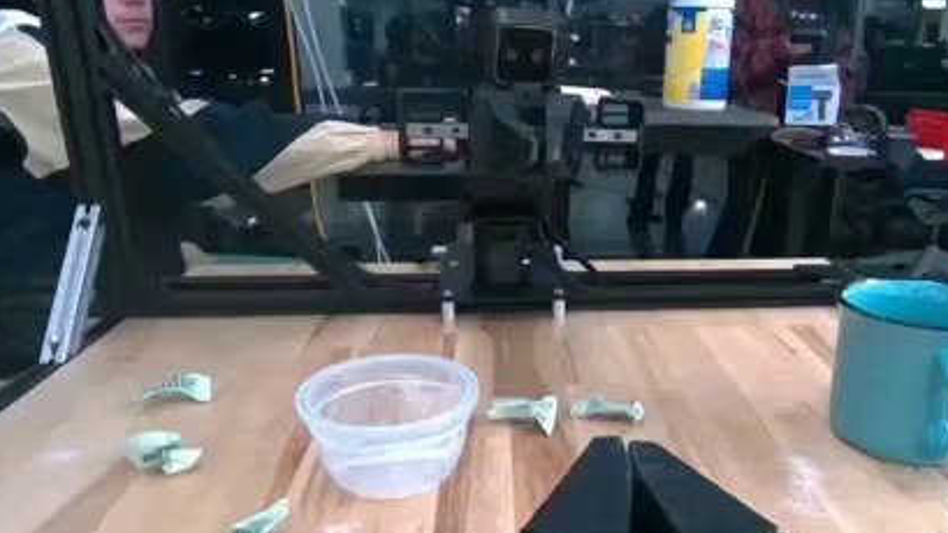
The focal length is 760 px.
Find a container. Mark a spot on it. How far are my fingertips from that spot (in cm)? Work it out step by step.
Where the fingertips would meet: pixel (632, 467), depth ≈ 10.9 cm
Container: pixel (383, 406), depth ≈ 50.1 cm
Forward = object depth - fingertip depth = 50.1 - 10.9 = 39.2 cm
Right of the fingertips ≈ -12.7 cm
Down from the fingertips ≈ 2.6 cm
Total distance = √(forward² + right² + down²) = √(39.2² + (-12.7)² + 2.6²) = 41.3 cm
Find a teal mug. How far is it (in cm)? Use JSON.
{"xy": [930, 348], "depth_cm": 44.0}
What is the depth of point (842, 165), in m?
2.45
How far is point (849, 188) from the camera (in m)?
2.93
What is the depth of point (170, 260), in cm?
75.8
